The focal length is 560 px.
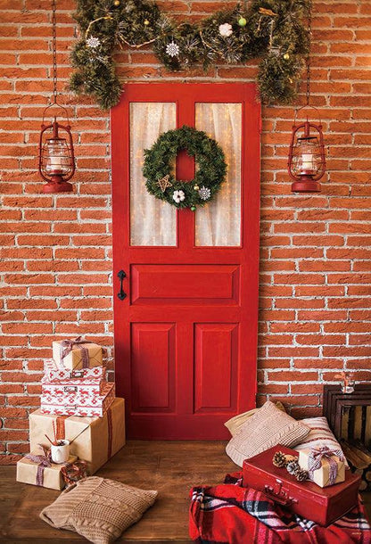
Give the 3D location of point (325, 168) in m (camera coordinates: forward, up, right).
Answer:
(3.33, 0.61, 0.83)

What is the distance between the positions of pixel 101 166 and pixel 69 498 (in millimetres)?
1919

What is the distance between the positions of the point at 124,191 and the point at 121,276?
53 cm

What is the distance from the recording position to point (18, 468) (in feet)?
10.2

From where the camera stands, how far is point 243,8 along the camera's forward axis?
3.35 meters

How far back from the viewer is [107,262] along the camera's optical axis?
3.58 meters

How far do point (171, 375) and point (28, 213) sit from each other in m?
1.38

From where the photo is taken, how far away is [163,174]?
342cm

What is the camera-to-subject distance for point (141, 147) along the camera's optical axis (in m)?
3.50

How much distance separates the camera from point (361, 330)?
3.66 metres

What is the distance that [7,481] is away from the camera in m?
3.44

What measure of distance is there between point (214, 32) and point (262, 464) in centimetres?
243

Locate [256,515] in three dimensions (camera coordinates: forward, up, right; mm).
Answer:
(2627, -1132, 330)

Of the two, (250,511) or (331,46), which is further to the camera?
(331,46)

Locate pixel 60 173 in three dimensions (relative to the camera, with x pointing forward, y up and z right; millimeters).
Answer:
(3258, 569, -724)

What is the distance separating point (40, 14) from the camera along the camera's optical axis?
340 centimetres

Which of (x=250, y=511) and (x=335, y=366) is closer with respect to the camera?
(x=250, y=511)

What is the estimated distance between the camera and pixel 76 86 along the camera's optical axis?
3.40m

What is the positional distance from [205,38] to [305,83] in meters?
0.67

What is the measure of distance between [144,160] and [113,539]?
2131 mm

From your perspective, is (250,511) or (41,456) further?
(41,456)
